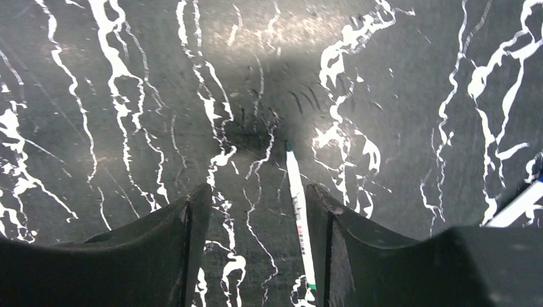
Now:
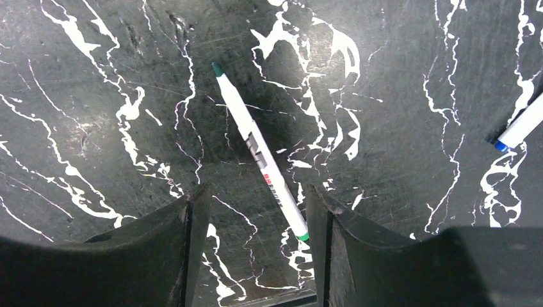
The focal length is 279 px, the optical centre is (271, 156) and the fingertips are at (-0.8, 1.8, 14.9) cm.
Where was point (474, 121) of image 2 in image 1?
[454, 220]
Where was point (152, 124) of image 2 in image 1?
[231, 171]
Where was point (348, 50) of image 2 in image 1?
[373, 154]
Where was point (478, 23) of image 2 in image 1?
[458, 155]
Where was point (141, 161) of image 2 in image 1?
[213, 195]
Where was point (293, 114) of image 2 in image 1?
[329, 186]
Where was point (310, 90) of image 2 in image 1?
[344, 173]
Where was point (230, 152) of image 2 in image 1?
[277, 203]
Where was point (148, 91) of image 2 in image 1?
[238, 150]
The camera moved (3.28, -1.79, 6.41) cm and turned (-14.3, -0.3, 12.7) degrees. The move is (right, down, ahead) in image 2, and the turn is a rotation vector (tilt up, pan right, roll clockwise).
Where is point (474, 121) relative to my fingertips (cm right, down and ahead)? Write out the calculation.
Same point in image 1: (454, 220)
Lens distortion: small
Corrected for the turn = (454, 220) rotated by (14.3, 0.3, -12.7) degrees = (457, 108)
Shift in x = 457 - 474 = -17 px
Pixels from centre = 457 - 271 = 186 px
Depth = (focal length * move right - pixels from centre * move ahead) / shift = (279 * 3.28 - 186 * 6.41) / (-17) = (915.12 - 1192.26) / (-17) = -277.14 / (-17) = 16.3 cm
Right of the camera = (x - centre x) * depth / focal length = (474 - 271) * 16.3 / 279 = 11.9 cm
Down from the camera = (y - centre y) * depth / focal length = (121 - 156) * 16.3 / 279 = -2.0 cm
Offset = (right, down, depth) - fingertips = (11.9, -2.0, 16.3) - (-0.8, 1.8, 14.9) = (12.7, -3.8, 1.4) cm
Between the fingers? no
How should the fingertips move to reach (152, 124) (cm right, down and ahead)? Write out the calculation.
Same point in image 1: (231, 171)
Lens distortion: small
Corrected for the turn = (231, 171) rotated by (14.3, 0.3, -12.7) degrees = (228, 110)
Shift in x = 228 - 152 = 76 px
Pixels from centre = 228 - 271 = -43 px
Depth = (focal length * move right - pixels from centre * move ahead) / shift = (279 * 3.28 - (-43) * 6.41) / 76 = (915.12 - (-275.63)) / 76 = 1190.75 / 76 = 15.7 cm
Right of the camera = (x - centre x) * depth / focal length = (152 - 271) * 15.7 / 279 = -6.7 cm
Down from the camera = (y - centre y) * depth / focal length = (124 - 156) * 15.7 / 279 = -1.8 cm
Offset = (right, down, depth) - fingertips = (-6.7, -1.8, 15.7) - (-0.8, 1.8, 14.9) = (-5.9, -3.6, 0.8) cm
Between the fingers? no
